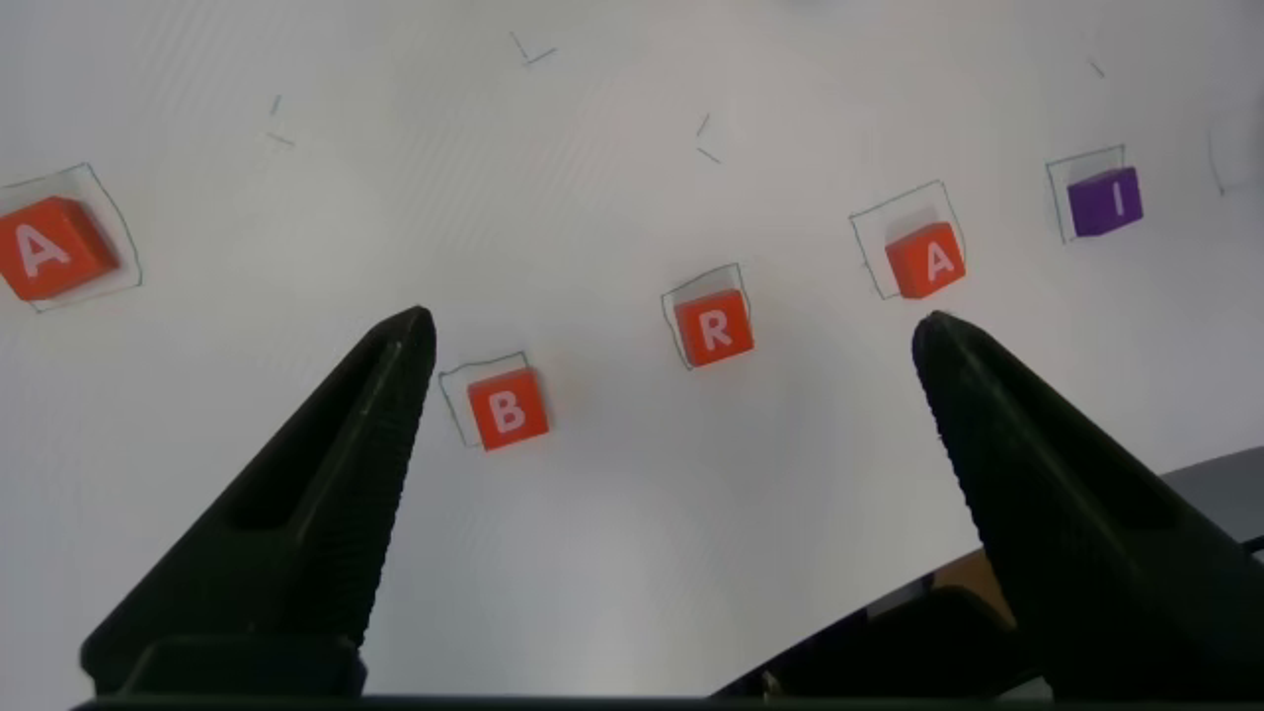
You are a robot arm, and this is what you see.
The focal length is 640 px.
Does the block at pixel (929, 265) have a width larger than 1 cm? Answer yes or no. yes
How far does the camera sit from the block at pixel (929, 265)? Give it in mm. 317 mm
